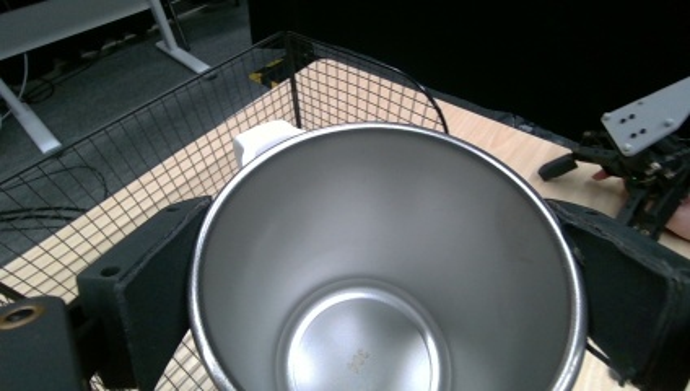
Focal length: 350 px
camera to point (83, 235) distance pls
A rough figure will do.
16 in.
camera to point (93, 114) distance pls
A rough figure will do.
63 in.
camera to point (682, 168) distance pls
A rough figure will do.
12 in.
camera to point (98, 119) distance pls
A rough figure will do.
62 in.
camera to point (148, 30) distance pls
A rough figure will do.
83 in.
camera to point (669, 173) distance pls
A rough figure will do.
12 in.
